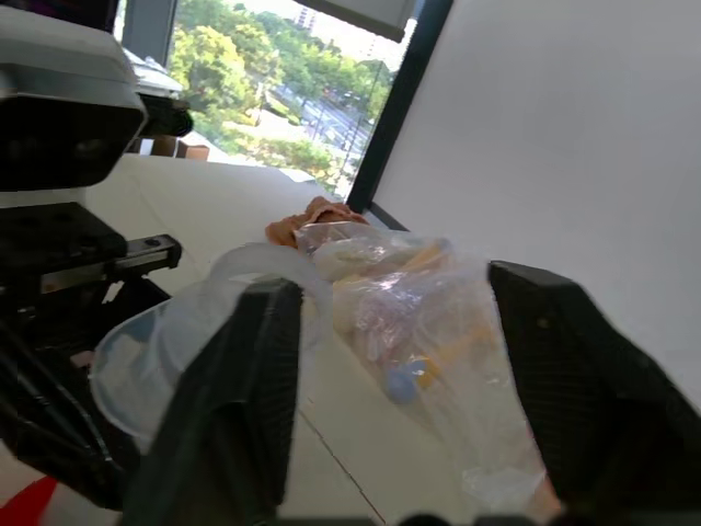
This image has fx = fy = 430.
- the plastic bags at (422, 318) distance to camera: 48 cm
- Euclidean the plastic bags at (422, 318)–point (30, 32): 42 cm
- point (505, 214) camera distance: 72 cm
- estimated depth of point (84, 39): 12 cm
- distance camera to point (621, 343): 7 cm
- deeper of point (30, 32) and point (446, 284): point (446, 284)
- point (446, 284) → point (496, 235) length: 25 cm
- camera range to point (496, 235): 73 cm
